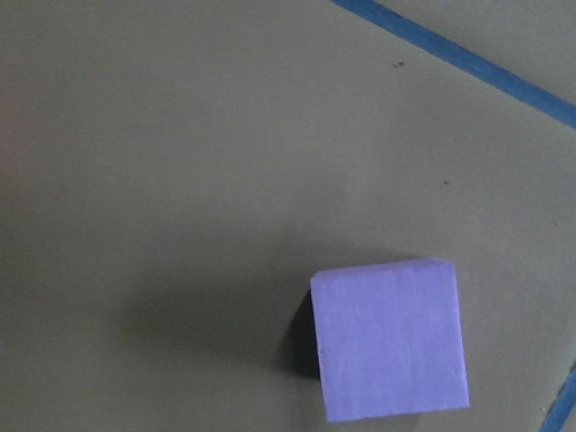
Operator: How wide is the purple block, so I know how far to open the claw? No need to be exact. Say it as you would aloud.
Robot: Fifty-eight millimetres.
